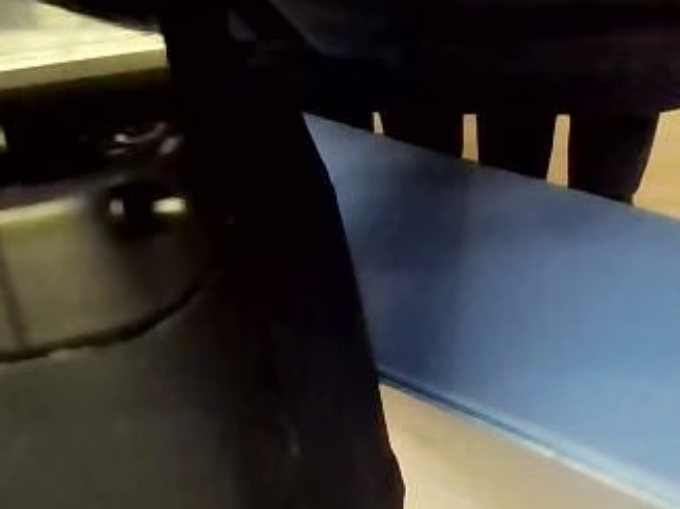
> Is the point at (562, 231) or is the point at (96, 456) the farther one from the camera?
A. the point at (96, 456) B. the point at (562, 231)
B. the point at (562, 231)
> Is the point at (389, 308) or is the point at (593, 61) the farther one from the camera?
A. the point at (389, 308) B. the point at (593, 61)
A. the point at (389, 308)
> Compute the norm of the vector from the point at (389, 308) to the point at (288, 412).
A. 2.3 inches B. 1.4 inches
B. 1.4 inches
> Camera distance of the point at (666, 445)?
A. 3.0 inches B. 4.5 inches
A. 3.0 inches
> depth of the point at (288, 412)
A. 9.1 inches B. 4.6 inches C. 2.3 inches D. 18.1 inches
C. 2.3 inches
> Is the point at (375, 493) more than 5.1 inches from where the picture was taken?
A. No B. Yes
A. No
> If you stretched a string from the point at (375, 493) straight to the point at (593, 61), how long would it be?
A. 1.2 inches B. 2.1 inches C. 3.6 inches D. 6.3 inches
B. 2.1 inches
